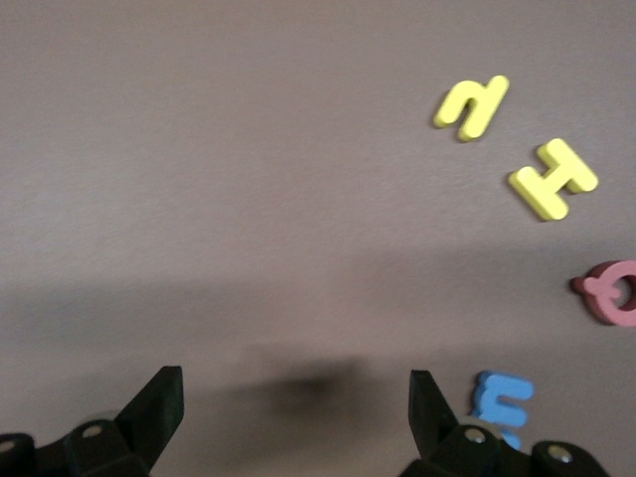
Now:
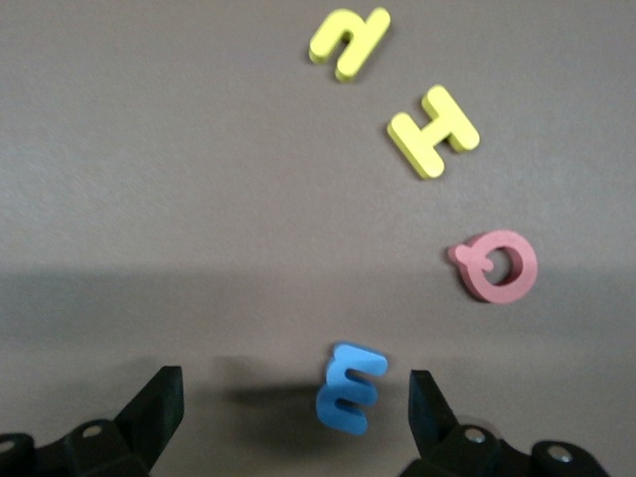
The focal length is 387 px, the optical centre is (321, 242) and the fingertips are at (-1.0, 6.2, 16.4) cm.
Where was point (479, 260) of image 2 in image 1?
[607, 290]
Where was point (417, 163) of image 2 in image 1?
[542, 208]
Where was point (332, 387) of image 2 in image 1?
[486, 412]
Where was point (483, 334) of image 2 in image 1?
[613, 354]
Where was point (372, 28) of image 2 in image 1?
[492, 93]
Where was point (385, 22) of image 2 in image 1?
[503, 87]
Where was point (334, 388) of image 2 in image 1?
[488, 413]
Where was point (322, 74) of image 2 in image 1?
[445, 135]
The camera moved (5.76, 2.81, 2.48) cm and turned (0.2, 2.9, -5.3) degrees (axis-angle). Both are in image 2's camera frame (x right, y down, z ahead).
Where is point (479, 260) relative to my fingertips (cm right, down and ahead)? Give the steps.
In image 1: (607, 290)
Lens distortion: small
With the camera's turn undone = (607, 290) rotated by (-0.2, -2.9, 5.3) degrees = (573, 314)
Disparity in x = 573 - 479 = 94 px
Pixels from centre = 573 - 321 = 252 px
Depth = (focal length * move right - pixels from centre * move ahead) / disparity = (387 * 5.76 - 252 * 2.48) / 94 = (2229.12 - 624.96) / 94 = 1604.16 / 94 = 17.1 cm
Right of the camera = (x - centre x) * depth / focal length = (479 - 321) * 17.1 / 387 = 7.0 cm
Down from the camera = (y - centre y) * depth / focal length = (260 - 242) * 17.1 / 387 = 0.8 cm
From the fingertips = (right, down, depth) - fingertips = (7.0, 0.8, 17.1) - (-1.0, 6.2, 16.4) = (8.0, -5.4, 0.7) cm
Between the fingers? no
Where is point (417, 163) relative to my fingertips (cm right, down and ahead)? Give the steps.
In image 1: (542, 208)
Lens distortion: small
With the camera's turn undone = (542, 208) rotated by (-0.2, -2.9, 5.3) degrees = (519, 229)
Disparity in x = 519 - 417 = 102 px
Pixels from centre = 519 - 321 = 198 px
Depth = (focal length * move right - pixels from centre * move ahead) / disparity = (387 * 5.76 - 198 * 2.48) / 102 = (2229.12 - 491.04) / 102 = 1738.08 / 102 = 17.0 cm
Right of the camera = (x - centre x) * depth / focal length = (417 - 321) * 17.0 / 387 = 4.2 cm
Down from the camera = (y - centre y) * depth / focal length = (163 - 242) * 17.0 / 387 = -3.5 cm
From the fingertips = (right, down, depth) - fingertips = (4.2, -3.5, 17.0) - (-1.0, 6.2, 16.4) = (5.2, -9.7, 0.6) cm
Between the fingers? no
